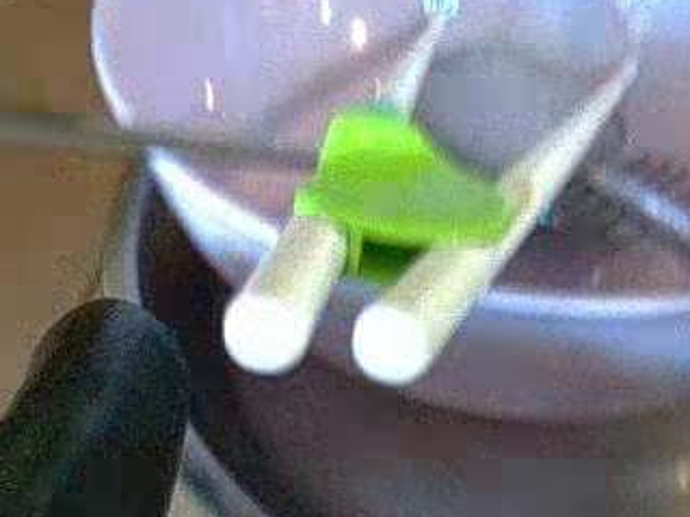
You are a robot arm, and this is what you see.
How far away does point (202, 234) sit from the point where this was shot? 12.3 cm
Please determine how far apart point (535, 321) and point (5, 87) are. 18.1 cm
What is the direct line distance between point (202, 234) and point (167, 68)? 4.3 cm
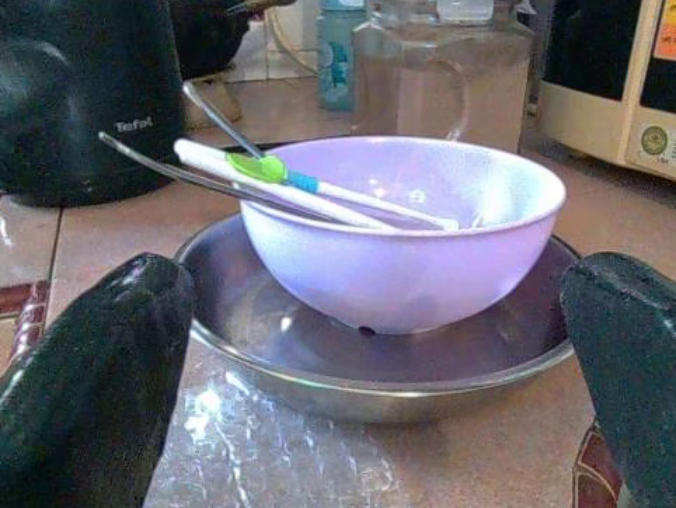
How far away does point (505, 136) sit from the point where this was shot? 42.2 cm
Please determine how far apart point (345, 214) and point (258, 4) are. 36.6 cm
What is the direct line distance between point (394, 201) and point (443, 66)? 13.4 cm
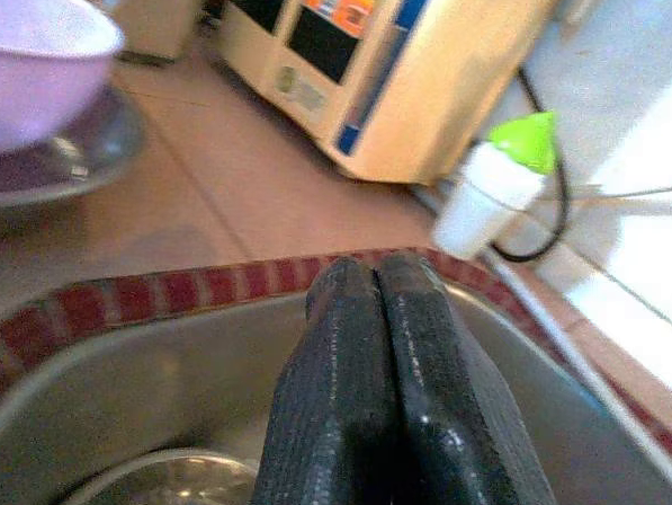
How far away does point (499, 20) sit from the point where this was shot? 29.3 cm
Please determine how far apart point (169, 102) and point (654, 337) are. 39.6 cm
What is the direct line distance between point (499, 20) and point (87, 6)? 24.3 cm
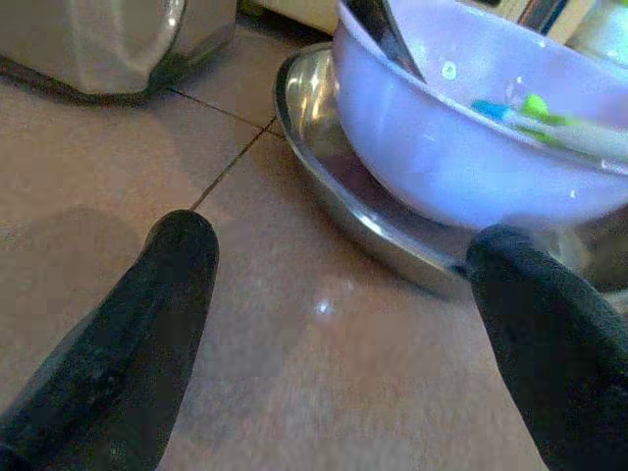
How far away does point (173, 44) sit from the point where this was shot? 16.1 cm
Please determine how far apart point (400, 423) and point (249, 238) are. 7.7 cm
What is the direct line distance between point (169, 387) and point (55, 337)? 5.3 cm
